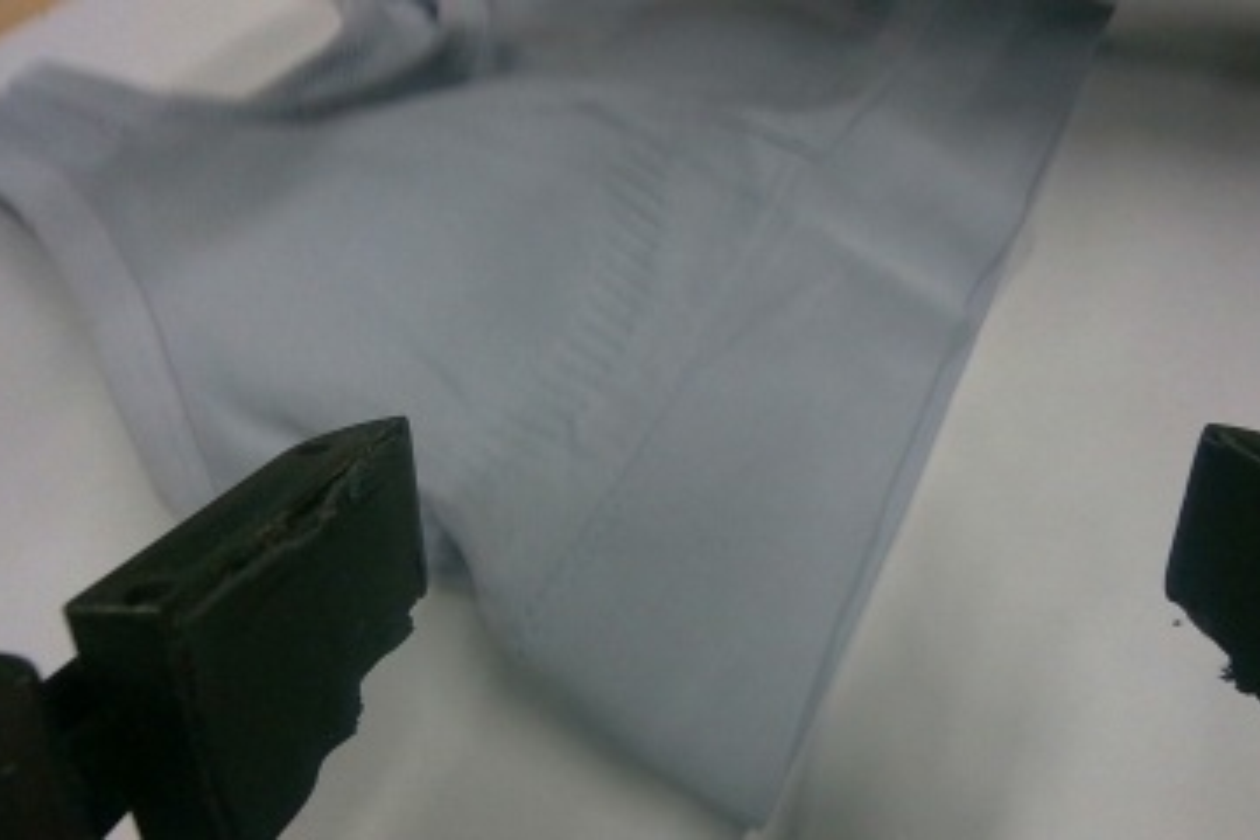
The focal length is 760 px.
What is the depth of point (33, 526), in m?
0.188
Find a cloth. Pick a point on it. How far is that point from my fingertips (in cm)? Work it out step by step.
Where the fingertips would meet: at (789, 471), depth: about 11.4 cm
Cloth: at (596, 351), depth: about 18.2 cm
Forward = object depth - fingertip depth = 18.2 - 11.4 = 6.8 cm
Right of the fingertips: about -4.0 cm
Down from the fingertips: about -2.4 cm
Distance = sqrt(forward^2 + right^2 + down^2) = sqrt(6.8^2 + (-4.0)^2 + (-2.4)^2) = 8.2 cm
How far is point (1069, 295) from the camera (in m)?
0.220
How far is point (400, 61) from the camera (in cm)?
27.4
